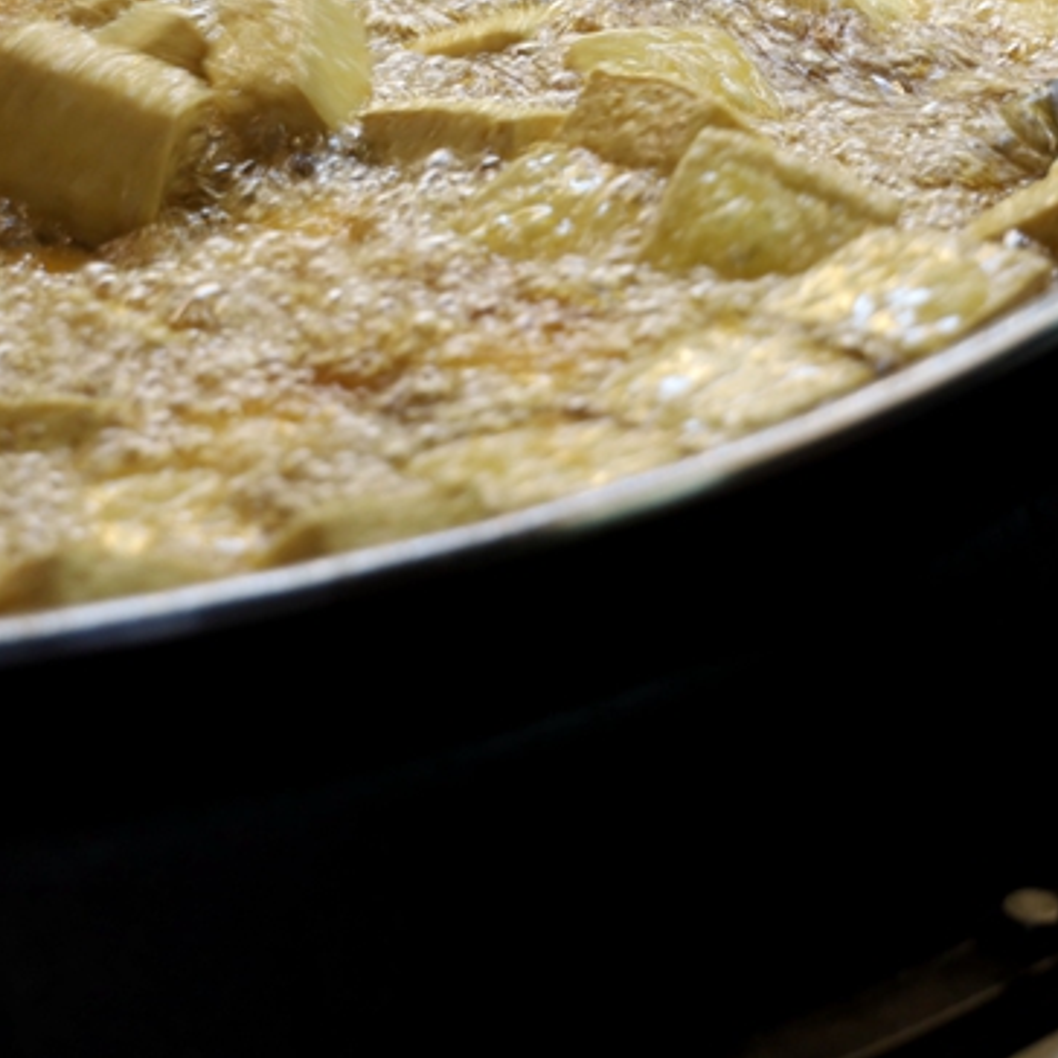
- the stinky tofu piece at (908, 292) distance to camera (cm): 61.4
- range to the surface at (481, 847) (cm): 52.5
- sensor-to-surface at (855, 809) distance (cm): 55.4
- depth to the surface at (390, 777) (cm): 51.8
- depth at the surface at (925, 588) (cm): 55.6
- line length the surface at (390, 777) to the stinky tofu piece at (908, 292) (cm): 15.5
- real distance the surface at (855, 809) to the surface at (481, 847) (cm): 7.1
